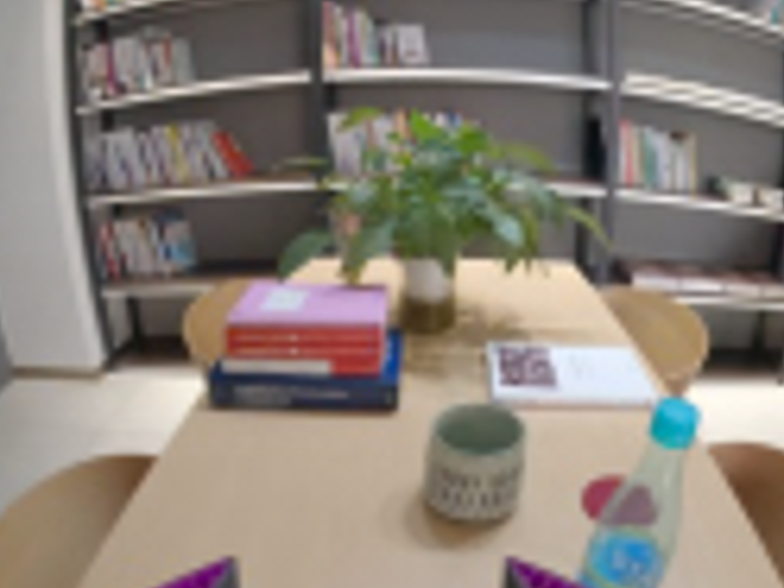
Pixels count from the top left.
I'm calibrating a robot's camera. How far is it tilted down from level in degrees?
20°.

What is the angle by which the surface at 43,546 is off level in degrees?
65°.

